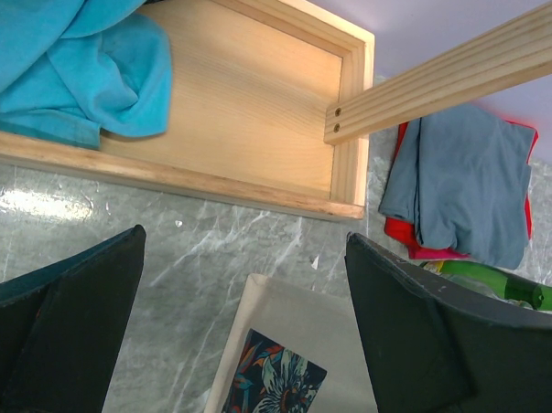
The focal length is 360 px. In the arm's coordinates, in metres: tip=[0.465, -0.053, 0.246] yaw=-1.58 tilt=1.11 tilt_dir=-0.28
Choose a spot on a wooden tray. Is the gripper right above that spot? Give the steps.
Wooden tray: pixel (264, 60)
Spot straight below the gripper: (140, 245)
Offset right in the image ≈ 0.125 m
Offset up in the image ≈ 0.219 m
Image right, in the arm's axes = (cos(yaw), sin(yaw)) = (cos(-1.58), sin(-1.58)) = (-0.009, -1.000)
Image up, in the arm's axes = (-sin(yaw), cos(yaw)) = (1.000, -0.009)
Move = offset right × image right + offset up × image up = 0.125 × (-0.009, -1.000) + 0.219 × (1.000, -0.009) = (0.218, -0.127) m
Goal = tip + move = (0.465, -0.053) + (0.218, -0.127) = (0.683, -0.180) m
Distance to move = √(0.218² + (-0.127)²) = 0.252 m
Lined up (within 0.02 m)? 0.252 ≥ 0.02, so no
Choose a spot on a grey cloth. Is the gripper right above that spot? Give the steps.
Grey cloth: pixel (459, 180)
Spot straight below the gripper: (140, 245)
Offset right in the image ≈ 0.408 m
Offset up in the image ≈ 0.096 m
Image right, in the arm's axes = (cos(yaw), sin(yaw)) = (cos(-1.58), sin(-1.58)) = (-0.009, -1.000)
Image up, in the arm's axes = (-sin(yaw), cos(yaw)) = (1.000, -0.009)
Move = offset right × image right + offset up × image up = 0.408 × (-0.009, -1.000) + 0.096 × (1.000, -0.009) = (0.092, -0.409) m
Goal = tip + move = (0.465, -0.053) + (0.092, -0.409) = (0.557, -0.462) m
Distance to move = √(0.092² + (-0.409)²) = 0.419 m
Lined up (within 0.02 m)? 0.419 ≥ 0.02, so no
